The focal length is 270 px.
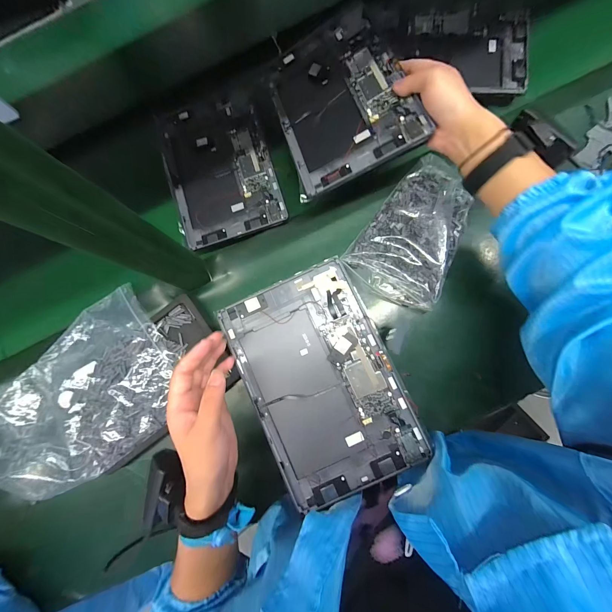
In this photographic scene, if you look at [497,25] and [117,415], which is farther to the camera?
[497,25]

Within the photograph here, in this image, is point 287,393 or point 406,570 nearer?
point 406,570

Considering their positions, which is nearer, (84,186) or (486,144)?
(84,186)

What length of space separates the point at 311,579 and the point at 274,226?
0.398m

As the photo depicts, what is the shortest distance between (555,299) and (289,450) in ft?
1.050

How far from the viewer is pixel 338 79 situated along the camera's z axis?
37.2 cm

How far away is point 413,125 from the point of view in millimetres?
321

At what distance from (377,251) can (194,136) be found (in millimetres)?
367

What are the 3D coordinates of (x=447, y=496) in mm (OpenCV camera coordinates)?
(113, 152, 212)

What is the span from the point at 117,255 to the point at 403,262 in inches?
14.06

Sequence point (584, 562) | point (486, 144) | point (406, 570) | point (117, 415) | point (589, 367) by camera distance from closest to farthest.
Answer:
point (584, 562) < point (406, 570) < point (589, 367) < point (486, 144) < point (117, 415)

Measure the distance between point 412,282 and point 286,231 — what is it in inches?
8.20

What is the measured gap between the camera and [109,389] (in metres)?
0.384

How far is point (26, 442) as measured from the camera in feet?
1.329

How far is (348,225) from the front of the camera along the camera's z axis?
0.419 metres

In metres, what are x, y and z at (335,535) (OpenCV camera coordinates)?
(0.024, 0.186, 0.215)

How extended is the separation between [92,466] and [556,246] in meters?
0.622

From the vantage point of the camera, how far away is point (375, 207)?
415mm

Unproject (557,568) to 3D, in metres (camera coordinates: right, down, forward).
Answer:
(0.134, 0.139, 0.141)

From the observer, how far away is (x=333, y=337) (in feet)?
1.050

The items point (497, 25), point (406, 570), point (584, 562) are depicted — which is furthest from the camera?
point (497, 25)

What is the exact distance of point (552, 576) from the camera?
139 millimetres

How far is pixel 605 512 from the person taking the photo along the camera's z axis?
0.556 ft
